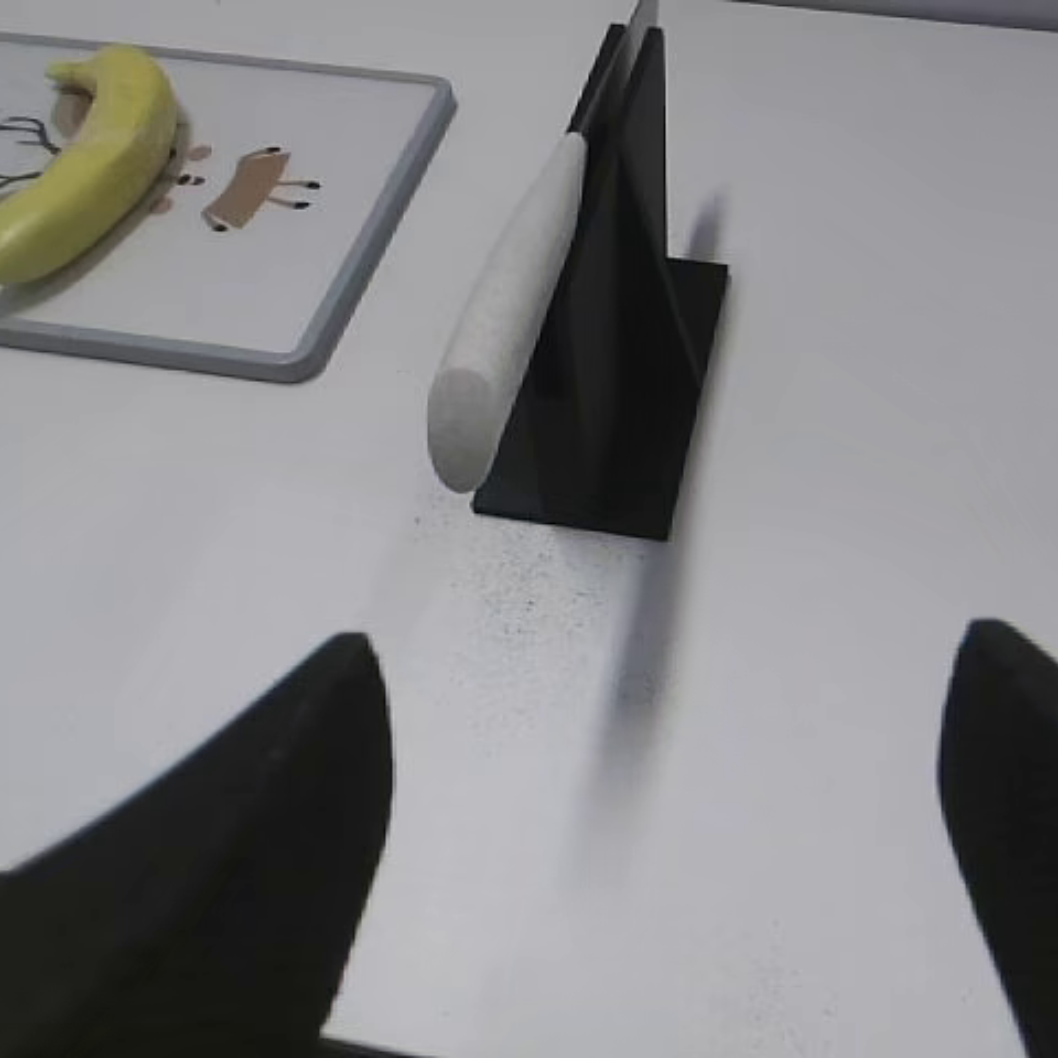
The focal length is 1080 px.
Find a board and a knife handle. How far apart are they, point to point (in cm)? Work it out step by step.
Board: pixel (241, 265), depth ≈ 50.4 cm
Knife handle: pixel (474, 386), depth ≈ 27.0 cm
Gap across the image ≈ 17.1 cm
Depth gap = 50.4 - 27.0 = 23.4 cm
Distance = sqrt(gap across the image^2 + depth gap^2) = sqrt(17.1^2 + 23.4^2) = 29.0 cm
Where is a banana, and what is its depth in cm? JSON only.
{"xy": [34, 232], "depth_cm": 47.3}
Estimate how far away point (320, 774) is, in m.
0.095
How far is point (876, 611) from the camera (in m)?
0.396
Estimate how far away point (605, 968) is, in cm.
32.4
